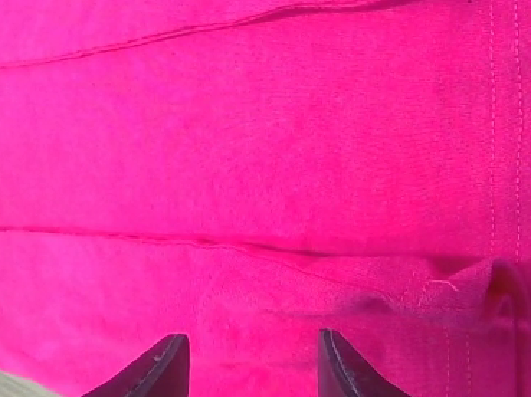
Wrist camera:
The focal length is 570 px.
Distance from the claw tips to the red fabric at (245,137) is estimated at 4 in.
